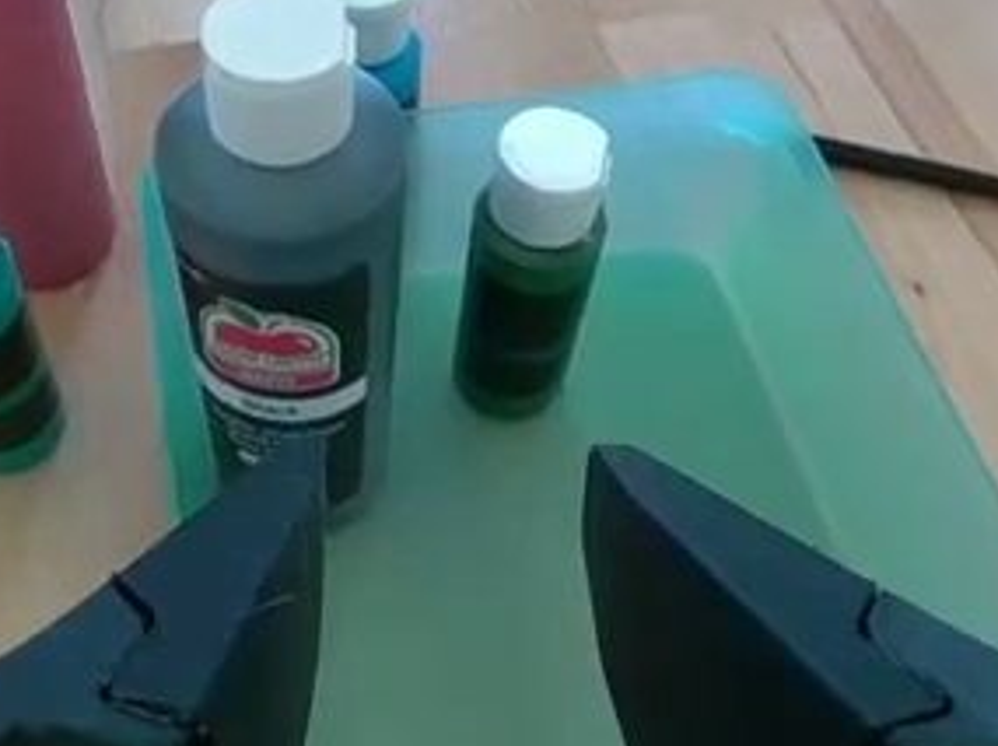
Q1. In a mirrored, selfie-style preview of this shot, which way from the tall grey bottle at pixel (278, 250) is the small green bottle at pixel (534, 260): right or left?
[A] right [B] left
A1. B

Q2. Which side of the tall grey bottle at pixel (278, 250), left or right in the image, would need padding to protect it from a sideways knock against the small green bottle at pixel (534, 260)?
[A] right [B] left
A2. A

